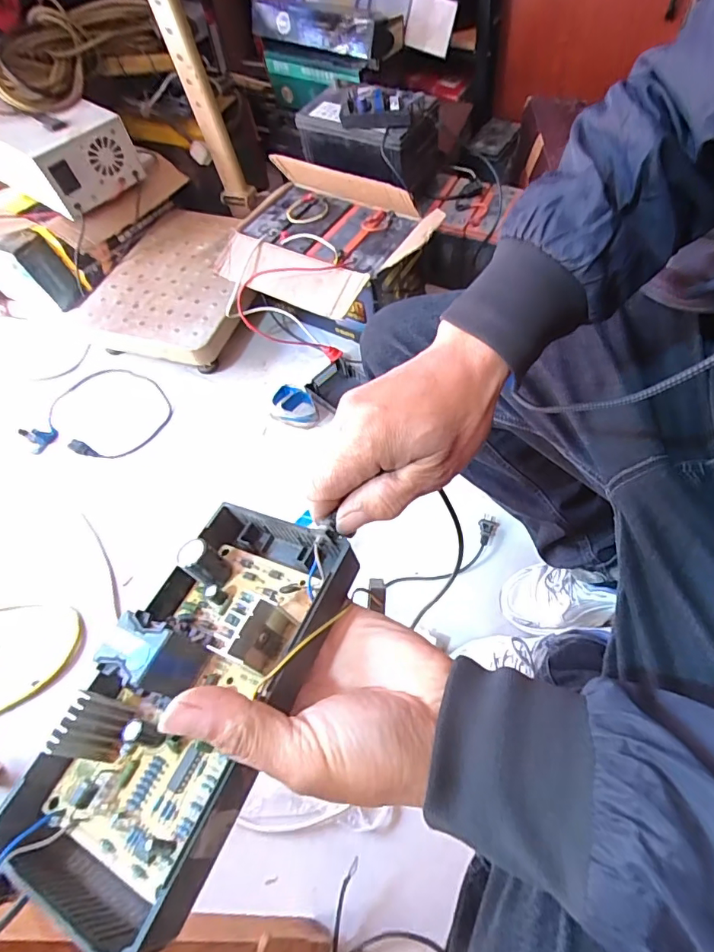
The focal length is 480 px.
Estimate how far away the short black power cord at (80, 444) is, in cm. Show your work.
Edges: (19, 428), (167, 428)
Physical size ≈ 29.4 cm
Size in pixels = 167 - 19 = 148 px
Distance = focal length × physical size / size in pixels = 480 × 29.4 / 148 = 95.4 cm
